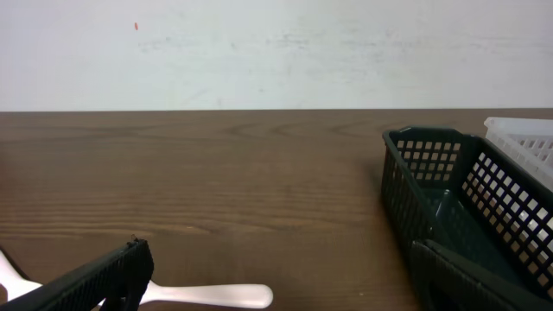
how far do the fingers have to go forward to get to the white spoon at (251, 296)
10.1 centimetres
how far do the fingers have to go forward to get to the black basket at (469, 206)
21.1 centimetres
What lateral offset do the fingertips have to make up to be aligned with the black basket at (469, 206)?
right by 23.7 centimetres
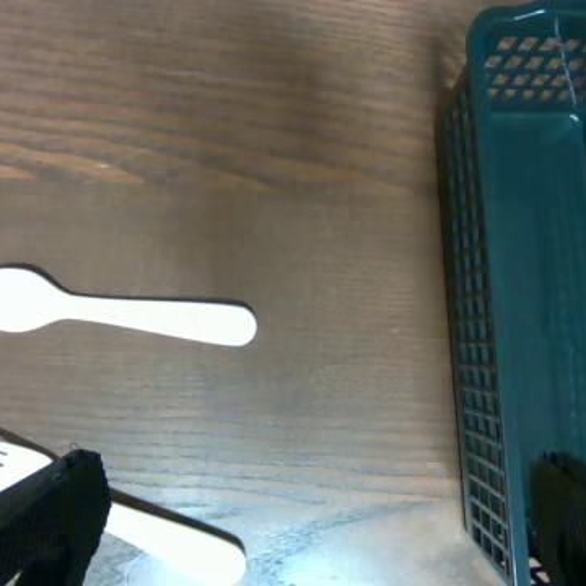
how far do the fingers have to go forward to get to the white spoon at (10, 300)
18.5 centimetres
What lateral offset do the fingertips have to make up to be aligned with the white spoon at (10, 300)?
left by 16.5 centimetres
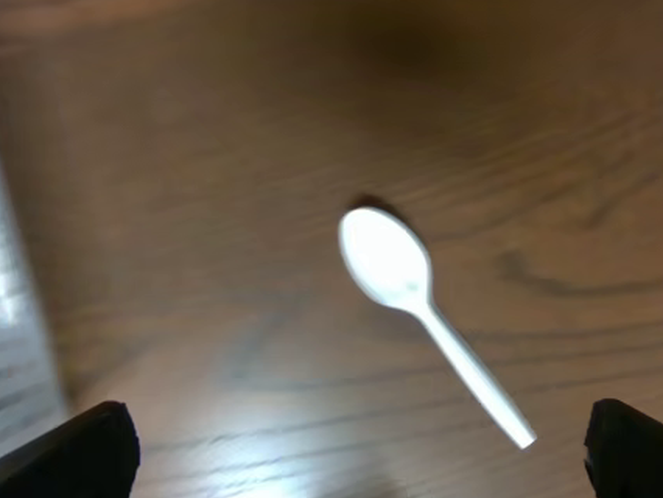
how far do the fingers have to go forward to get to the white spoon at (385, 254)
19.3 centimetres
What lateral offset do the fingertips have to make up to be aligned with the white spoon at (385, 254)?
right by 1.8 centimetres
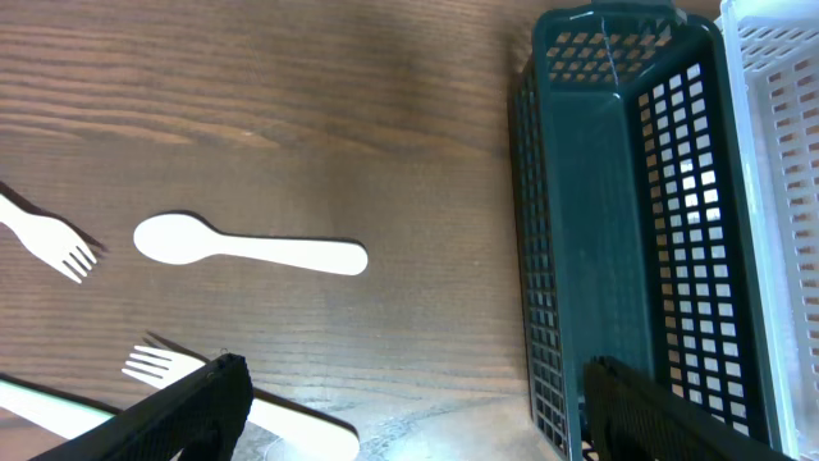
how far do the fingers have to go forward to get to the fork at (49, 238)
17.3 centimetres
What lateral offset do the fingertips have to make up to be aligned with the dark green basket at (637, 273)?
right by 17.9 centimetres
